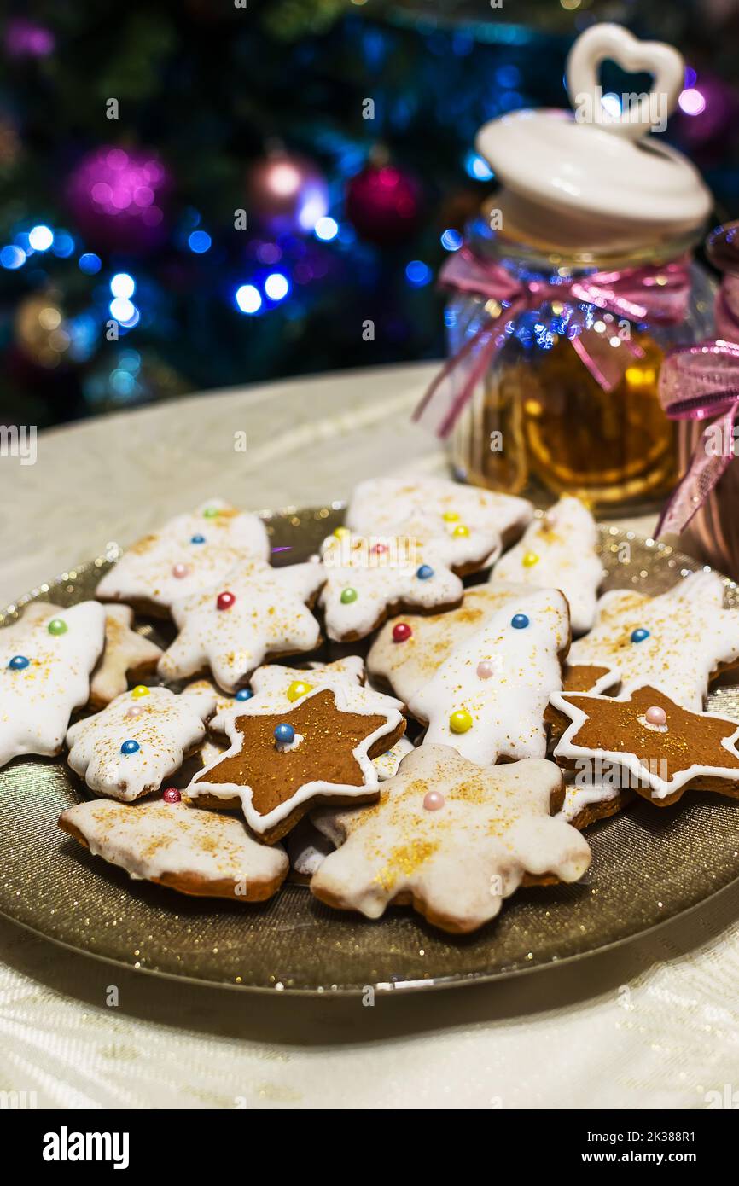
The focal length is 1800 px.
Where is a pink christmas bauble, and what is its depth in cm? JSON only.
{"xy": [121, 198], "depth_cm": 98.2}
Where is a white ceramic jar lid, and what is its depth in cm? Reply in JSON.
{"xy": [602, 149], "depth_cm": 71.4}
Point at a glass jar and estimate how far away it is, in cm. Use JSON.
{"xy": [560, 391], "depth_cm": 74.1}
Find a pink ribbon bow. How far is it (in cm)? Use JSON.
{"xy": [534, 294], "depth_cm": 73.3}
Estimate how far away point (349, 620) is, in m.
0.644
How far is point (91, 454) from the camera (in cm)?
85.6
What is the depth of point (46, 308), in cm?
106.6
